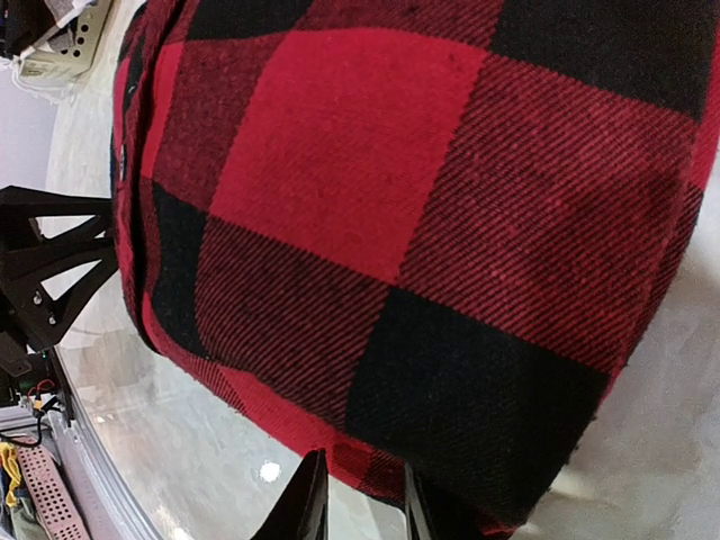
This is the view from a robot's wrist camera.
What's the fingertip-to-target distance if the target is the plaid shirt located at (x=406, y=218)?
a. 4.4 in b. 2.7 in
b.
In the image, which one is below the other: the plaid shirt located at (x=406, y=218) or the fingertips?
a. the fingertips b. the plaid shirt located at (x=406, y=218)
a.
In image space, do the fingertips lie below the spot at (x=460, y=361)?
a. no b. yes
b.
